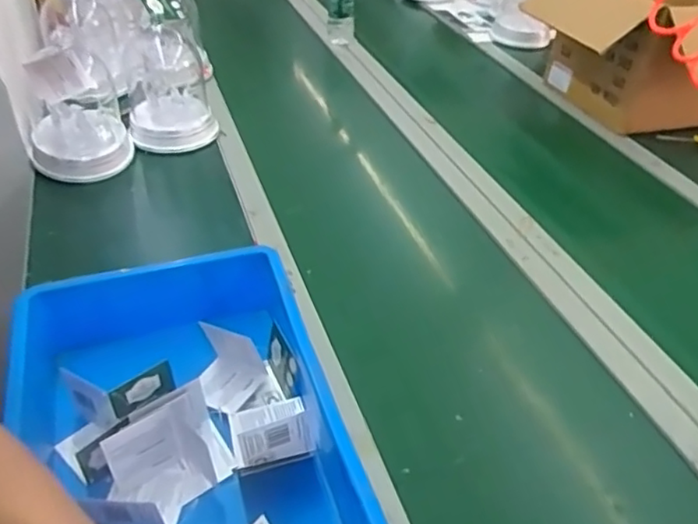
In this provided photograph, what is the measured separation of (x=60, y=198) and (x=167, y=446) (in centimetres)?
52.3

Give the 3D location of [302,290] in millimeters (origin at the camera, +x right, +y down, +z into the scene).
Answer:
(-60, 37, 795)

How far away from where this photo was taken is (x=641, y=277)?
1.046m

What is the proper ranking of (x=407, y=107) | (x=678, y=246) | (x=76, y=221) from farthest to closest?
(x=407, y=107)
(x=678, y=246)
(x=76, y=221)

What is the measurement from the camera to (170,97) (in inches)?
41.91

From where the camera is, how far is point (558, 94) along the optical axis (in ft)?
4.296

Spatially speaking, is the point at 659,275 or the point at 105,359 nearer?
the point at 105,359

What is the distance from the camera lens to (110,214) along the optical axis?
923 millimetres

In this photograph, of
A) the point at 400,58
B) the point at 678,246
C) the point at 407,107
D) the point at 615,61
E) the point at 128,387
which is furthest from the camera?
the point at 400,58

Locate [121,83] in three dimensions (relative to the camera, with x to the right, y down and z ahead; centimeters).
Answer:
(-44.6, -34.9, 120.1)

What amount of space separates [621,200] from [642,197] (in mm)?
38

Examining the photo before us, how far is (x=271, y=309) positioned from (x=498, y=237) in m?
0.364

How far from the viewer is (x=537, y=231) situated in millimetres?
907

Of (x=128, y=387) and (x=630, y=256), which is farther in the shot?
(x=630, y=256)

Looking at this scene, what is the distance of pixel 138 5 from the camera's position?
4.231ft

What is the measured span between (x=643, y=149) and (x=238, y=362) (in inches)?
34.45

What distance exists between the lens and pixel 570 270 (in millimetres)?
837

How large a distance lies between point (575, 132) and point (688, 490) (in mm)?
814

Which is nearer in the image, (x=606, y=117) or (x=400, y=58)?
(x=606, y=117)

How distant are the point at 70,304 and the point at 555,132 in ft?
3.286

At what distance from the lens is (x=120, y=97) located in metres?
1.173

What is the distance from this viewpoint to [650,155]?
3.649 ft

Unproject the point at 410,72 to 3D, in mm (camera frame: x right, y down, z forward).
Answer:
(203, -619, 1975)
